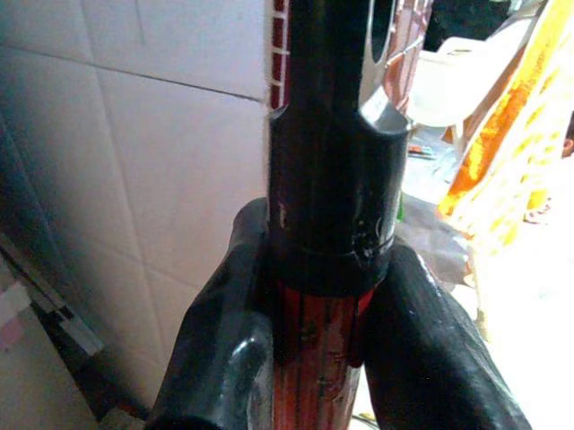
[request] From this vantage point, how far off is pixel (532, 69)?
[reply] Pixel (532, 69) sits about 0.770 m away.
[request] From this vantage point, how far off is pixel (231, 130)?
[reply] Pixel (231, 130) sits about 0.276 m away.
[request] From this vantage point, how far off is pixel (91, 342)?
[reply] Pixel (91, 342) sits about 0.649 m away.
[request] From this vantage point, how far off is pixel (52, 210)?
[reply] Pixel (52, 210) sits about 0.498 m away.
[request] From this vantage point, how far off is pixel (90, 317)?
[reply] Pixel (90, 317) sits about 0.637 m away.
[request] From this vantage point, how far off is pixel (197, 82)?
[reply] Pixel (197, 82) sits about 0.269 m away.
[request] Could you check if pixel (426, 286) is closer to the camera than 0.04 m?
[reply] nope
